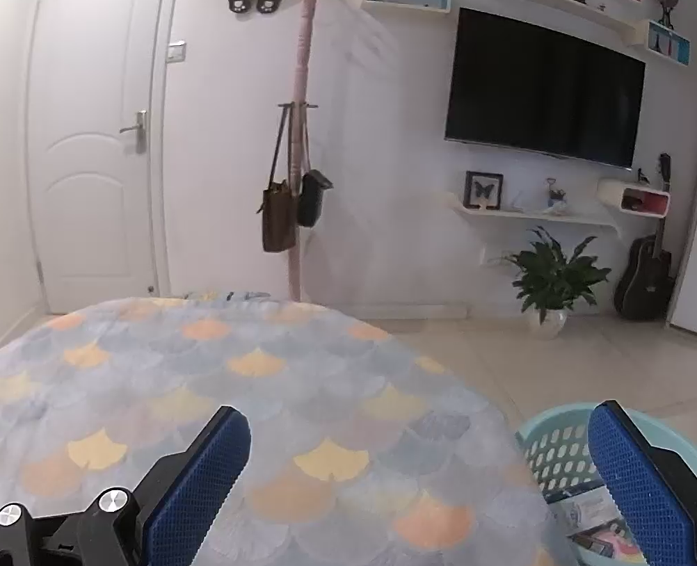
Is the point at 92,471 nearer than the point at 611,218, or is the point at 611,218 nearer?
the point at 92,471

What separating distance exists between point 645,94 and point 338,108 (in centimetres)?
167.1

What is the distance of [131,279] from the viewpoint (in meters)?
2.034

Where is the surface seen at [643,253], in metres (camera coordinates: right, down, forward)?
(1.685, -0.182, 2.039)

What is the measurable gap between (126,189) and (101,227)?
0.253 m

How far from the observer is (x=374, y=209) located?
1.961m

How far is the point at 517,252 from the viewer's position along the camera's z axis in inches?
81.08

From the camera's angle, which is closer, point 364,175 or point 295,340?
point 295,340

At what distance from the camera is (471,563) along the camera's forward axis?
0.724 feet

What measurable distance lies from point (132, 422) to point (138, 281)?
1949 millimetres

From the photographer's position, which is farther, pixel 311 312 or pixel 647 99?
pixel 647 99

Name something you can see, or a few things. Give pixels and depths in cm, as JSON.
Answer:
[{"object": "basket", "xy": [551, 448], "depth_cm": 47.2}, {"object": "cloth", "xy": [211, 386], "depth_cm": 37.9}]

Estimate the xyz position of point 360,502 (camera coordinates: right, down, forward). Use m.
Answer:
(0.004, 0.151, 0.270)

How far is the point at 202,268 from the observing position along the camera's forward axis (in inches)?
79.74

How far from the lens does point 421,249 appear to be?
2.044 meters

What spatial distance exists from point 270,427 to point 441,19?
6.221 feet

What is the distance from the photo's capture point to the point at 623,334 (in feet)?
6.607

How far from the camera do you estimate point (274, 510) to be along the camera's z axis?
0.845 feet
